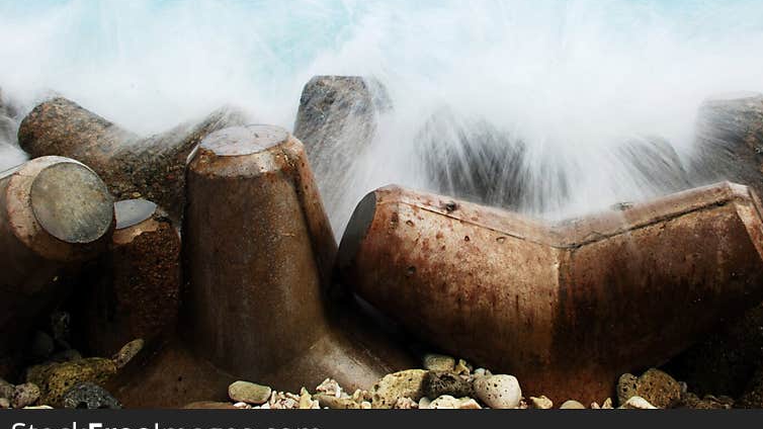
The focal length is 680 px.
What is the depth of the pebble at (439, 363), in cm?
224.6
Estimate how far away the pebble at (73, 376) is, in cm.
223.4
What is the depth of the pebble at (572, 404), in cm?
214.5
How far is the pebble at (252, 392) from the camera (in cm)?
210.9
